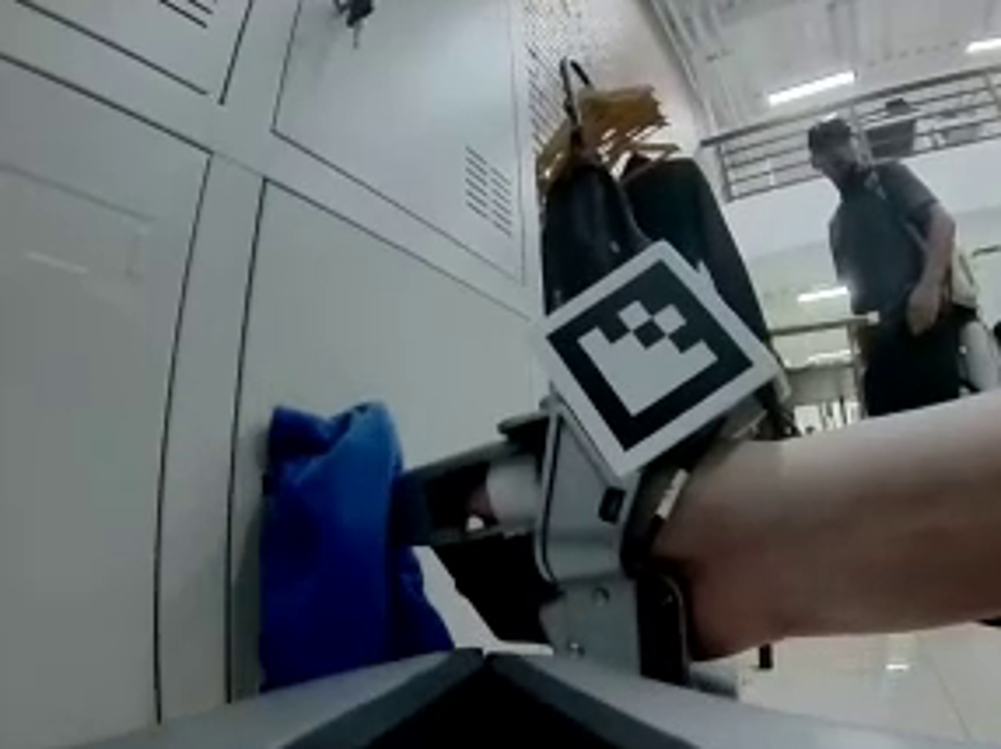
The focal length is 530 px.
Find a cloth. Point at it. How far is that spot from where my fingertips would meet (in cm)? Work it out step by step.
Where the fingertips would meet: at (519, 648), depth ≈ 11.0 cm
Cloth: at (337, 547), depth ≈ 19.1 cm
Forward = object depth - fingertip depth = 19.1 - 11.0 = 8.1 cm
Right of the fingertips ≈ -6.3 cm
Down from the fingertips ≈ 0.0 cm
Distance = √(forward² + right² + down²) = √(8.1² + (-6.3)² + 0.0²) = 10.3 cm
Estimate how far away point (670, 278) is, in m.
0.176
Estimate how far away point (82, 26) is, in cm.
16.7
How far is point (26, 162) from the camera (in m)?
0.151
